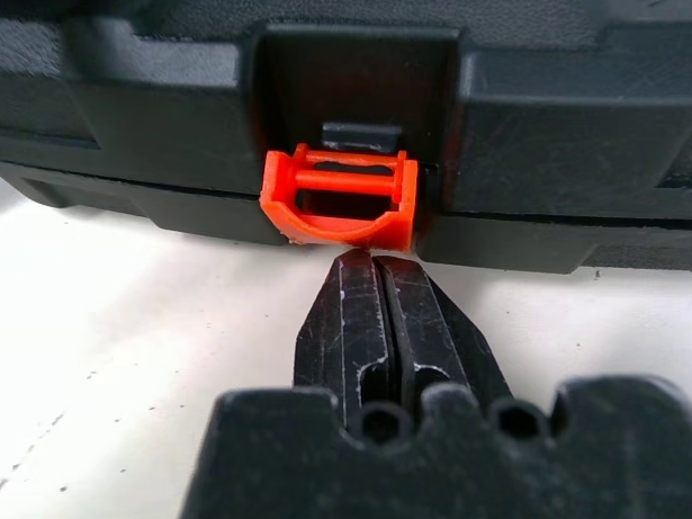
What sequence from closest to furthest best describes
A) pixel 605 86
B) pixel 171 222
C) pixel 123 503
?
pixel 605 86 < pixel 123 503 < pixel 171 222

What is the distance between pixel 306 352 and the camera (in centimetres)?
7.0

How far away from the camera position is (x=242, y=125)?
7.4 centimetres

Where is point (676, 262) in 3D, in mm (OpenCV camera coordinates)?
(76, 1, 101)

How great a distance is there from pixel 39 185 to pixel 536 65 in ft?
0.397

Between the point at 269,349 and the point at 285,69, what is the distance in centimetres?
6.1

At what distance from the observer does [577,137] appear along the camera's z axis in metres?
0.065

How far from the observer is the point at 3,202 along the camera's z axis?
0.135m

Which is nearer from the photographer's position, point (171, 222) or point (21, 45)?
point (21, 45)

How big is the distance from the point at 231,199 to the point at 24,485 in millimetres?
74

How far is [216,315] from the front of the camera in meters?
0.110

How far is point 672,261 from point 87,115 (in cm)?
12.6

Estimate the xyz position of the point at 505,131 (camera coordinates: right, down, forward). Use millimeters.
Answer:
(24, -19, 66)

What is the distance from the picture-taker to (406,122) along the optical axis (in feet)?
0.253

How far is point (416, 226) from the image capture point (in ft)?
0.308

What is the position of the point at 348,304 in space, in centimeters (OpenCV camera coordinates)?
(0.0, 0.8, 7.6)

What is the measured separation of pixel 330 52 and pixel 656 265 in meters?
0.090

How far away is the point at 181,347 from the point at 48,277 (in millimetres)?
46

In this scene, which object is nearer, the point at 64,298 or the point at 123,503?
the point at 123,503

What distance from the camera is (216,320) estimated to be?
0.109 metres

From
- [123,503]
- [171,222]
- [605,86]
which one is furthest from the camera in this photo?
[171,222]

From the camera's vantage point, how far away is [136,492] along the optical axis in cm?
9.1

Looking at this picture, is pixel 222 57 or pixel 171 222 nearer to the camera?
pixel 222 57
